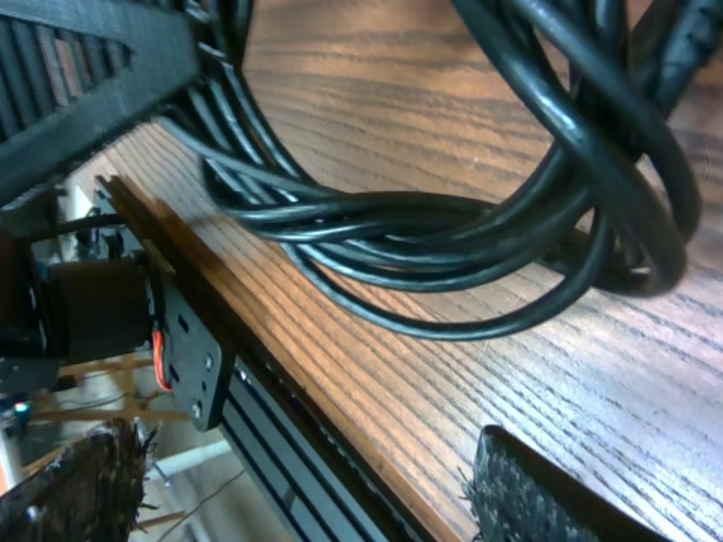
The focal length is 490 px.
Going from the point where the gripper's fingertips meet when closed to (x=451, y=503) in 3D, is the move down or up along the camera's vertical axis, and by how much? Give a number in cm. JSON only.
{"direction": "down", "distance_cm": 5.9}

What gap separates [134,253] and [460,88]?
0.24m

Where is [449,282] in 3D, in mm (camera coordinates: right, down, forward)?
(20, 3, 116)

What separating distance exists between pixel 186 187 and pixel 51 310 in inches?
4.65

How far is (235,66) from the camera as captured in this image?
121mm

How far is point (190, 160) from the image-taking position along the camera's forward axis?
1.048 feet

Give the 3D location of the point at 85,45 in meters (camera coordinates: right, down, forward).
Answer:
(-0.065, -0.053, 0.109)

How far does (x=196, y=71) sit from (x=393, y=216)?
0.06m

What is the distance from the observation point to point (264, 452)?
0.862ft

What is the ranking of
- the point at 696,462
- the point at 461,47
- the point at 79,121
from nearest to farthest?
the point at 79,121 → the point at 696,462 → the point at 461,47

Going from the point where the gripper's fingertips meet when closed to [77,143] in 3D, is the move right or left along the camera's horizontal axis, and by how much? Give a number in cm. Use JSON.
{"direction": "left", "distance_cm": 6.0}

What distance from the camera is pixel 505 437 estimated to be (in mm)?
88

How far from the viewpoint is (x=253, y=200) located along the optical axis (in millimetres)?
126

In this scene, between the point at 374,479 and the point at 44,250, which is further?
the point at 44,250

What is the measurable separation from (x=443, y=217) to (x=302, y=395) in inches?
6.63

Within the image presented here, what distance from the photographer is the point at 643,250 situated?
0.340 ft

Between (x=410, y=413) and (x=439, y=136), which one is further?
(x=410, y=413)

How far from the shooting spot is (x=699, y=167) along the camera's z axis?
0.13m

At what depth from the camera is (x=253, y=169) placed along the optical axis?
12.3 cm

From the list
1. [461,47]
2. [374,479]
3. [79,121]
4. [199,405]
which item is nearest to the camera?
[79,121]

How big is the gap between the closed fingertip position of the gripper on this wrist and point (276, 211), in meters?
0.06

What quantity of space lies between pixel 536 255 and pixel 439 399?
0.10 metres

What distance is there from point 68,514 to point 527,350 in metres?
0.14

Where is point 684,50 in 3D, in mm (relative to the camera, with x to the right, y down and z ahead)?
(61, -42, 98)

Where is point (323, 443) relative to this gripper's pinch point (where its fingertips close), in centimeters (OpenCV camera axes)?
(-1.0, 4.9, 14.1)

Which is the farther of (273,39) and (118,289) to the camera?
(118,289)

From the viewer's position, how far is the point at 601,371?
0.15 m
